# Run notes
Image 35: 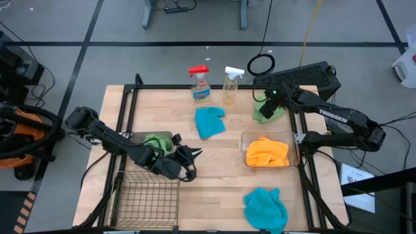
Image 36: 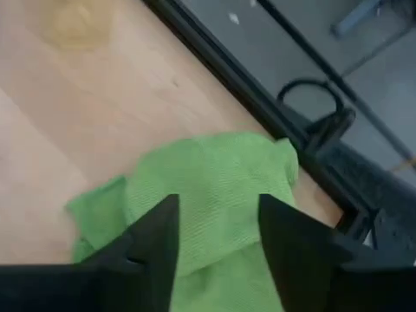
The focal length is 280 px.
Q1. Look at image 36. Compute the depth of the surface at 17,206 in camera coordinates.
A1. 205 mm

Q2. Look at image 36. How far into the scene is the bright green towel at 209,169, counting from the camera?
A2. 196 mm

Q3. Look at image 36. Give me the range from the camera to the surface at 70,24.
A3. 249 mm

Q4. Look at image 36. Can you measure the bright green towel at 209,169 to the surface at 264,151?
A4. 46 mm

